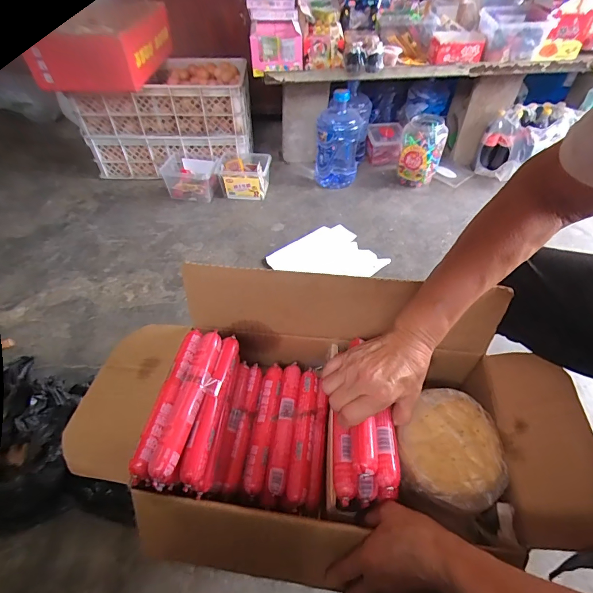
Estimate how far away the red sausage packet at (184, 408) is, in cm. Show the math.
Endpoints: (217, 333), (155, 483)
Physical size ≈ 17.8 cm
Apparent size = √((217 - 155)² + (483 - 333)²) = 162 px
Focal length ≈ 350 px
Depth = focal length · physical size / apparent size = 350 · 17.8 / 162 = 38.5 cm
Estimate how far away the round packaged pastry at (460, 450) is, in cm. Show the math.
Endpoints: (452, 388), (452, 510)
Physical size ≈ 14.0 cm
Apparent size = 510 - 388 = 122 px
Depth = focal length · physical size / apparent size = 350 · 14.0 / 122 = 40.2 cm
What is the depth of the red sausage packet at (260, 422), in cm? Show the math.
Endpoints: (275, 365), (250, 496)
Physical size ≈ 17.8 cm
Apparent size = √((275 - 250)² + (496 - 365)²) = 133 px
Depth = focal length · physical size / apparent size = 350 · 17.8 / 133 = 46.8 cm
